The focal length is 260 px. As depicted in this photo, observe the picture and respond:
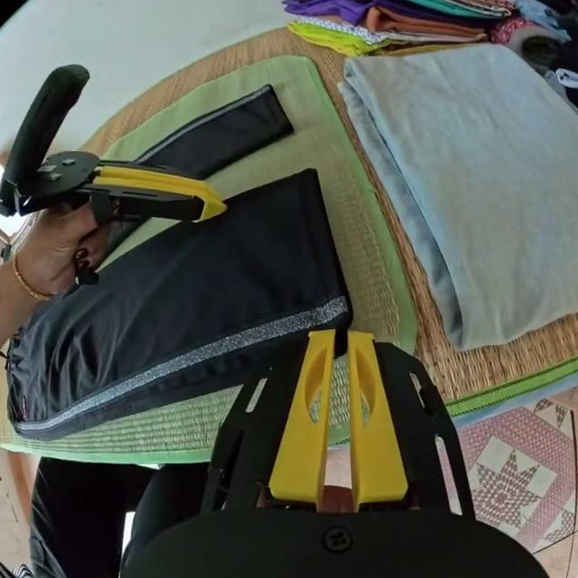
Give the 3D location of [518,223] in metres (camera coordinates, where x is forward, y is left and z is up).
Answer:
(0.169, -0.197, 0.072)

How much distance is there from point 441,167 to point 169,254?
0.316 metres

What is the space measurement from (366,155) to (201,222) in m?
0.206

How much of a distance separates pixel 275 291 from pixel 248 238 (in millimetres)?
70

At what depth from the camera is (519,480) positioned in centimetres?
43.4

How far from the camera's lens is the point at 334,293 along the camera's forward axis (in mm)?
219

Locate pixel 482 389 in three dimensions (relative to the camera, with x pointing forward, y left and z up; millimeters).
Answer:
(158, -156, -76)

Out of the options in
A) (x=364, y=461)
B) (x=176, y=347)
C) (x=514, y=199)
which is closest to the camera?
(x=364, y=461)

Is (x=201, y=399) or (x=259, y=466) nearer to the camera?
(x=259, y=466)

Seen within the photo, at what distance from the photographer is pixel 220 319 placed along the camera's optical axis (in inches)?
9.88

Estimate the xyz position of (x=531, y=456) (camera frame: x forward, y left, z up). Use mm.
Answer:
(447, -767, -502)

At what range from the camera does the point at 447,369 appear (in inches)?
6.86

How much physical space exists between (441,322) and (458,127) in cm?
22.0

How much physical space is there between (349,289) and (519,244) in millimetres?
161

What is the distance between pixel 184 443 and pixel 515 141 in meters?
0.490

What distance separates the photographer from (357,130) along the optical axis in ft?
0.937

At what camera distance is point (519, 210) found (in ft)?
0.564

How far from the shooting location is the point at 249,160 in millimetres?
333

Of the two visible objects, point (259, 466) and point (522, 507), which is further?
point (522, 507)

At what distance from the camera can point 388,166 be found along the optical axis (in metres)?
0.250

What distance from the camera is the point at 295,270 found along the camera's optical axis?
0.239 m

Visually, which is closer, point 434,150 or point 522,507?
point 434,150

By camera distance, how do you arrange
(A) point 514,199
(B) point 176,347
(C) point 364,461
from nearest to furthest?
(C) point 364,461 → (A) point 514,199 → (B) point 176,347
